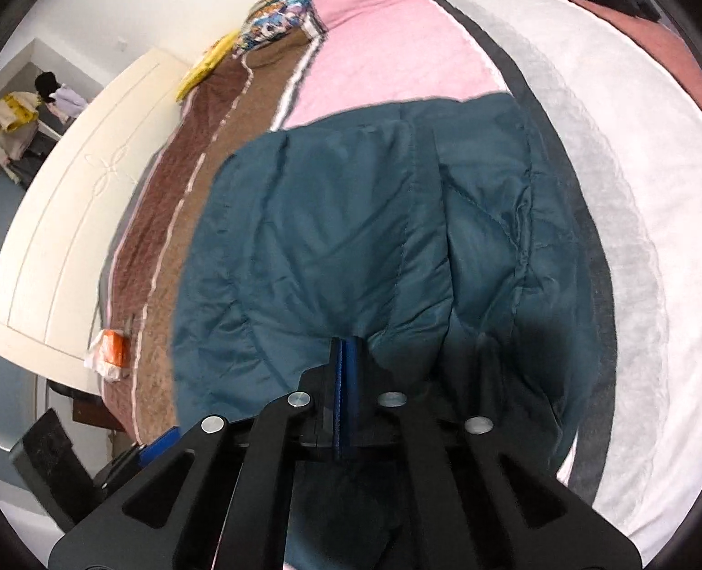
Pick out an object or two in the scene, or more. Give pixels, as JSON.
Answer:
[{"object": "jacket", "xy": [350, 206]}, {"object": "orange packet", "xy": [111, 347]}, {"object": "cream bed board", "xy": [63, 206]}]

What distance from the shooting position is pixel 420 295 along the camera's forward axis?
0.434 feet

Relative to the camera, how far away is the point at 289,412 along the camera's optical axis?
0.231 ft

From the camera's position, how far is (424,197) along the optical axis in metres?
0.14

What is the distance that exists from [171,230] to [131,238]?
10.68 inches

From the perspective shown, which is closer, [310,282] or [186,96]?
[310,282]

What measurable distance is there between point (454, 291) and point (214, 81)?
1.31 metres

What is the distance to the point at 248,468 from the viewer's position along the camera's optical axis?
50 mm

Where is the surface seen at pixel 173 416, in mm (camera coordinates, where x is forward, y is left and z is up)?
(335, 278, -208)

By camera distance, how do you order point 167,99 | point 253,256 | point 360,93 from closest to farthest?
1. point 253,256
2. point 360,93
3. point 167,99

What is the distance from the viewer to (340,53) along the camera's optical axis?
1.491 feet

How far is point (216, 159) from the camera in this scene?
545 millimetres

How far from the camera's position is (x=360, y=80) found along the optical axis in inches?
14.09

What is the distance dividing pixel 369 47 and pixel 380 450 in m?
0.63

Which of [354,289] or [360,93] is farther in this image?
[360,93]

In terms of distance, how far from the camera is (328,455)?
0.207ft

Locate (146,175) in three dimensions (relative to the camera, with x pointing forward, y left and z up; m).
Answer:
(0.765, 0.763, 0.408)

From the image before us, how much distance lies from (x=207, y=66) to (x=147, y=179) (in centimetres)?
60.1
